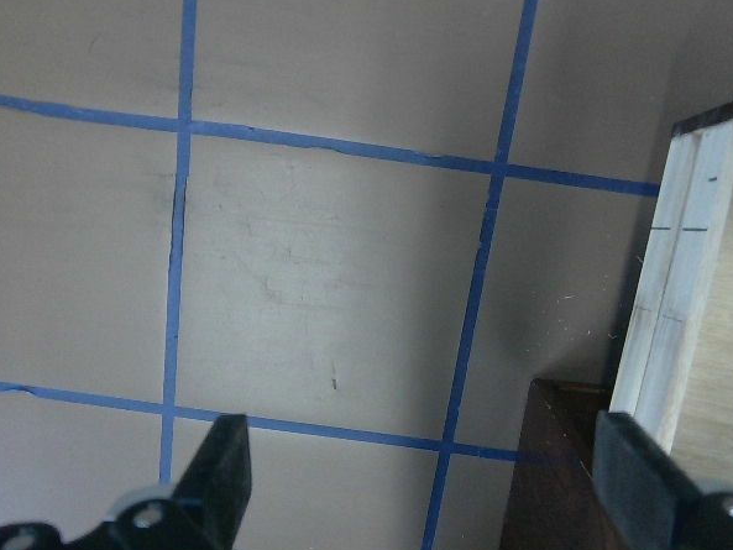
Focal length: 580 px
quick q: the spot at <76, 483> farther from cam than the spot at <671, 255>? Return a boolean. true
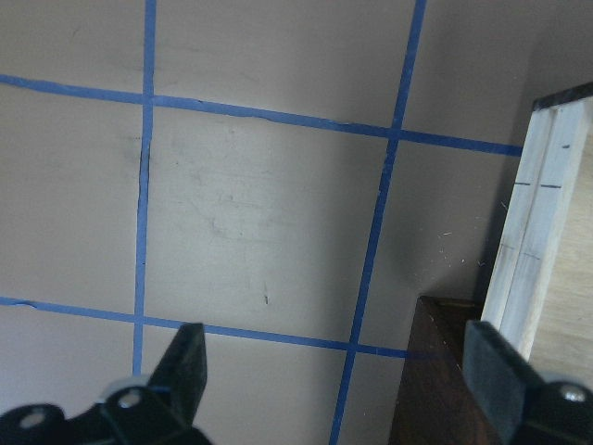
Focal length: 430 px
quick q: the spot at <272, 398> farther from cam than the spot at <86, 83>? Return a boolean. true
